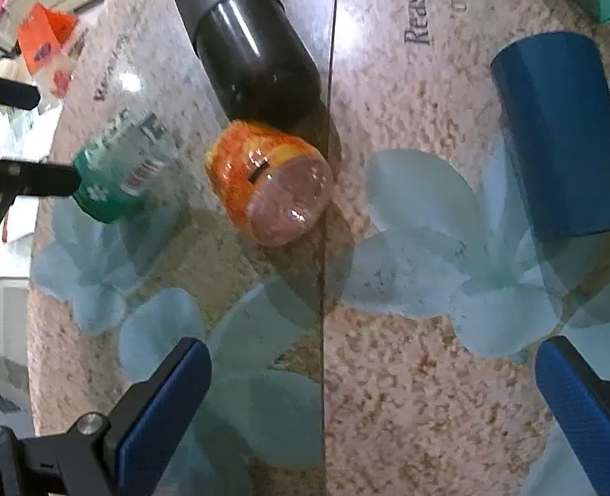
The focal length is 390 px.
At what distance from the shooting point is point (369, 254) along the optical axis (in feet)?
0.813

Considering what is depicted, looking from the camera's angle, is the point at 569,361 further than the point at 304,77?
No

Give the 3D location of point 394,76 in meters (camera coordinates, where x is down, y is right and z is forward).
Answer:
(-0.128, 0.063, 0.264)

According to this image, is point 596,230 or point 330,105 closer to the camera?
point 596,230

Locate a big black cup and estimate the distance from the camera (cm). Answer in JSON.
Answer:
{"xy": [243, 37], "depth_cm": 22.5}

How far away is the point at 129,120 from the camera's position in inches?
9.84

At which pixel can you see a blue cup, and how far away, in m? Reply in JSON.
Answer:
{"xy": [561, 138], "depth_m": 0.169}

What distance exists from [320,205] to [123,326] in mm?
194

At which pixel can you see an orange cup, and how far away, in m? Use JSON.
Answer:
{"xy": [269, 179], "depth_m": 0.202}

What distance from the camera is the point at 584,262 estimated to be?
205 mm

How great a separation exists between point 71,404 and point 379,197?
340 mm

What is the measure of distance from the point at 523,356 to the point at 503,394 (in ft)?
0.090

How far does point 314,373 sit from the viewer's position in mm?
246

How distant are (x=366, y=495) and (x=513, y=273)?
178mm

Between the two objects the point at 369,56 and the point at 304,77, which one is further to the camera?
the point at 369,56

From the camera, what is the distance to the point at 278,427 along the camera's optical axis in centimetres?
24.7

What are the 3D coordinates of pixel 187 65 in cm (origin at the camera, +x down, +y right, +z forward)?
(-16.6, -11.6, 32.4)

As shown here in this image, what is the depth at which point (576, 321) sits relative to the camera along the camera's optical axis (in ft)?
0.660

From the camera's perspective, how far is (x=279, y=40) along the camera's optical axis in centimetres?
22.5

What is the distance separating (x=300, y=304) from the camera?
256 millimetres
